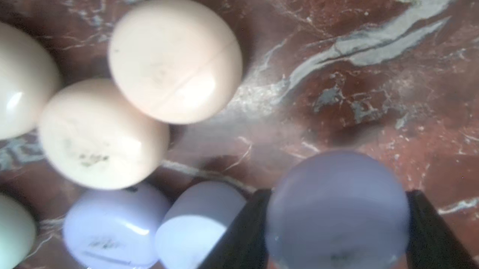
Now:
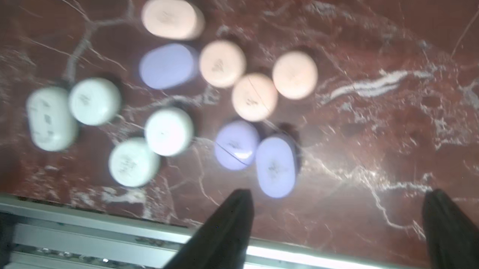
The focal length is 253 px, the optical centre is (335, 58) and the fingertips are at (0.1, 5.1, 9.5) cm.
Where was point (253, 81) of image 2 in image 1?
[70, 107]
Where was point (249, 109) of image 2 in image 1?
[98, 175]
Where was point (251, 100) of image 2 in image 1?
[90, 155]
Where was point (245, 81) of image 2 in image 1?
[51, 115]
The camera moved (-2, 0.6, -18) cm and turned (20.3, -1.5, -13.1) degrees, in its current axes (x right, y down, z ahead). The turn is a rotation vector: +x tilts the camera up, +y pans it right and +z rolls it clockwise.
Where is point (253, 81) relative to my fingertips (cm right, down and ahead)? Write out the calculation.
Match in image 1: (70, 107)
Lens distortion: small
Corrected for the turn = (70, 107) rotated by (-20.3, 1.5, 13.1) degrees = (45, 138)
Shift in x = 45 - 253 = -208 px
Pixels from centre = 45 - 335 = -290 px
Depth = (focal length × move right - pixels from centre × move ahead) / shift = (253 × (-2) - (-290) × (-18)) / (-208) = (-506 - 5220) / (-208) = -5726 / (-208) = 27.5 cm
Right of the camera = (x - centre x) × depth / focal length = (253 - 335) × 27.5 / 253 = -8.9 cm
Down from the camera = (y - centre y) × depth / focal length = (81 - 58) × 27.5 / 253 = 2.5 cm
From the fingertips = (right, down, depth) - fingertips = (-8.9, 2.5, 27.5) - (0.1, 5.1, 9.5) = (-9.0, -2.6, 18.0) cm
Would closing now pinch that exact spot? no
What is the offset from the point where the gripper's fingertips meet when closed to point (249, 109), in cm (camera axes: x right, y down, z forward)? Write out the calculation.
Match in image 1: (98, 175)
Lens distortion: small
Corrected for the turn = (98, 175) rotated by (-20.3, 1.5, 13.1) degrees = (25, 228)
Shift in x = 25 - 249 = -224 px
Pixels from centre = 25 - 335 = -310 px
Depth = (focal length × move right - pixels from centre × move ahead) / shift = (253 × (-2) - (-310) × (-18)) / (-224) = (-506 - 5580) / (-224) = -6086 / (-224) = 27.2 cm
Right of the camera ≈ -9.3 cm
Down from the camera ≈ 5.2 cm
From the fingertips = (right, down, depth) - fingertips = (-9.3, 5.2, 27.2) - (0.1, 5.1, 9.5) = (-9.4, 0.1, 17.7) cm
Would closing now pinch that exact spot? no
